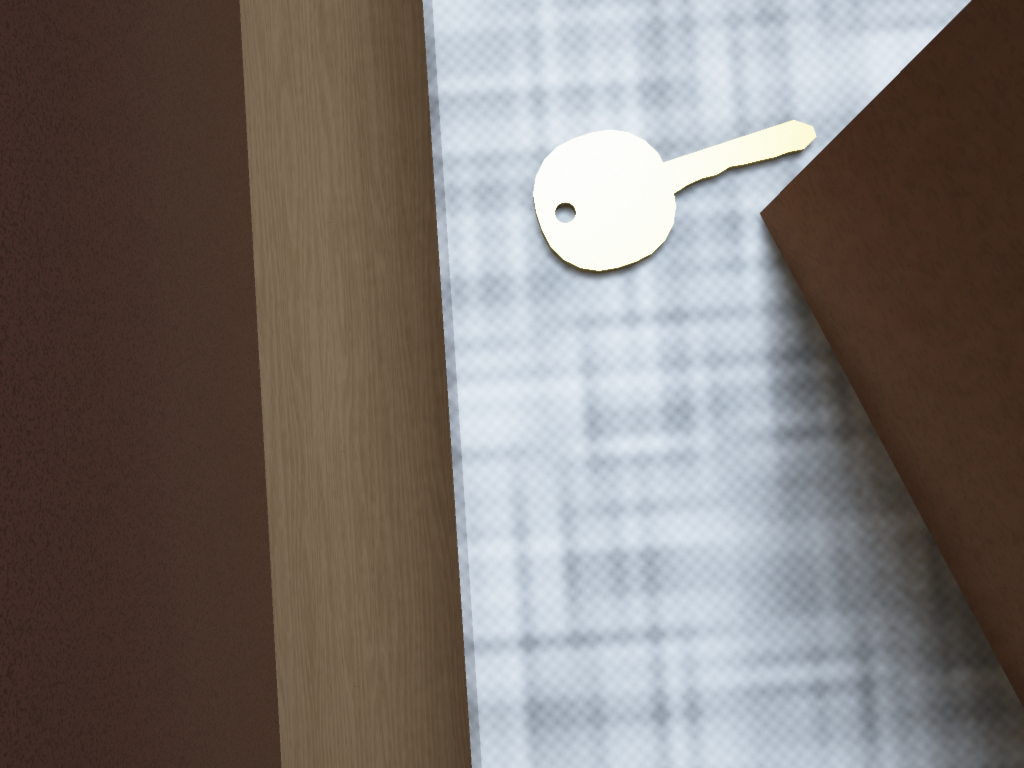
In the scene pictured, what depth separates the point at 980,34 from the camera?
0.394ft

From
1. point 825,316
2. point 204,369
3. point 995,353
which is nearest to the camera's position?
point 995,353

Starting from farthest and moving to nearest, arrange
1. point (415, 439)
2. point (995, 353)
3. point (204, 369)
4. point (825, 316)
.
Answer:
point (415, 439), point (204, 369), point (825, 316), point (995, 353)

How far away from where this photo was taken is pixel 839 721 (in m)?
0.218

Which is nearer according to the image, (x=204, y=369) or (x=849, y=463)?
(x=849, y=463)

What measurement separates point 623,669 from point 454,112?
11.1cm

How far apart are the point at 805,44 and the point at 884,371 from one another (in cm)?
6.9

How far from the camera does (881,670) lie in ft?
0.718

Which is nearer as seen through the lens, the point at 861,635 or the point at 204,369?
the point at 861,635

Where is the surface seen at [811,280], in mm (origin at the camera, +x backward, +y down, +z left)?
(-214, -19, -55)

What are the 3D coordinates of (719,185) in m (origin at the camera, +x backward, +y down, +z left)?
(-0.224, -0.038, -0.040)

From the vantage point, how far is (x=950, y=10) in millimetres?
226

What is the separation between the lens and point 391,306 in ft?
3.177

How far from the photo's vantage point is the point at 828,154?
0.176m

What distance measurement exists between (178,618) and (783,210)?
22.58 inches

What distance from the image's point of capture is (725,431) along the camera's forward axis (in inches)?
8.72

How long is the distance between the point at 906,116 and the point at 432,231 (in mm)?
840

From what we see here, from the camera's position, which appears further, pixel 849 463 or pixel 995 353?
pixel 849 463

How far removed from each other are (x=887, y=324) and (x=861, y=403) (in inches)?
1.46

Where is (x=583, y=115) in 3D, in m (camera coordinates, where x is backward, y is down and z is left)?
(-0.225, -0.052, -0.014)

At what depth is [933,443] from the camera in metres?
0.194

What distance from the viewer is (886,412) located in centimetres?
21.0

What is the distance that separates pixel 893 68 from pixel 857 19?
12 millimetres
